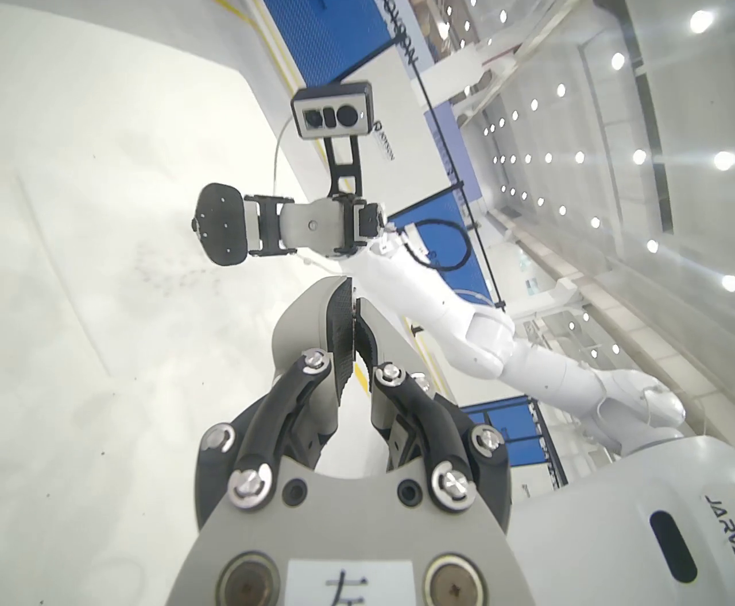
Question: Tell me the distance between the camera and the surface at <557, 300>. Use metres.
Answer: 5.13 meters.

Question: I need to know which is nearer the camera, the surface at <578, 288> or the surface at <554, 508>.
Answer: the surface at <554, 508>

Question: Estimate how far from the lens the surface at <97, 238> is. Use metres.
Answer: It's roughly 0.25 meters from the lens.

